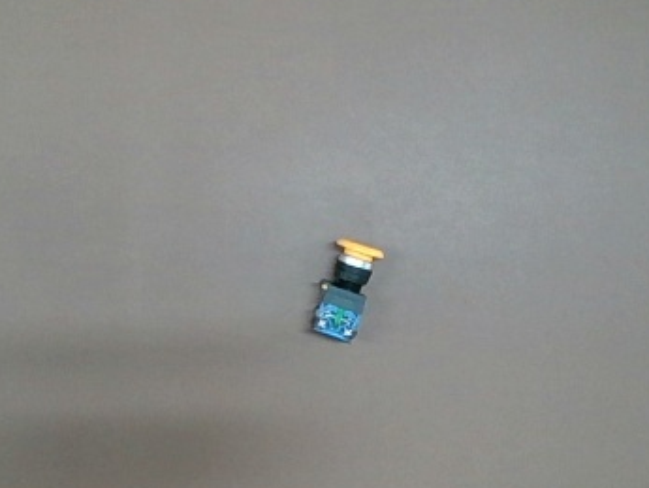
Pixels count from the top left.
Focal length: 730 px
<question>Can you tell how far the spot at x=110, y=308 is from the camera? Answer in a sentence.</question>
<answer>The spot at x=110, y=308 appears at a camera distance of 59.3 centimetres.</answer>
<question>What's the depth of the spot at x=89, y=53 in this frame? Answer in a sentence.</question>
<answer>The range from the camera to the spot at x=89, y=53 is 58.9 centimetres.</answer>
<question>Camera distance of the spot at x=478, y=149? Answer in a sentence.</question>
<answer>The depth of the spot at x=478, y=149 is 60.2 centimetres.</answer>
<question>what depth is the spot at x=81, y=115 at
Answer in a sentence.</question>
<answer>The range from the camera to the spot at x=81, y=115 is 59.0 centimetres.</answer>
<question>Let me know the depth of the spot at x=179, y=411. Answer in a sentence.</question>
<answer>The distance between the lens and the spot at x=179, y=411 is 59.6 centimetres.</answer>
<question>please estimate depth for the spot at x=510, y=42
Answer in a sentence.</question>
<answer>The distance between the lens and the spot at x=510, y=42 is 60.1 centimetres.</answer>
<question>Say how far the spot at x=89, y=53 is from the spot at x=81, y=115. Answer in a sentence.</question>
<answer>The direct distance between the spot at x=89, y=53 and the spot at x=81, y=115 works out to 5.1 centimetres.</answer>
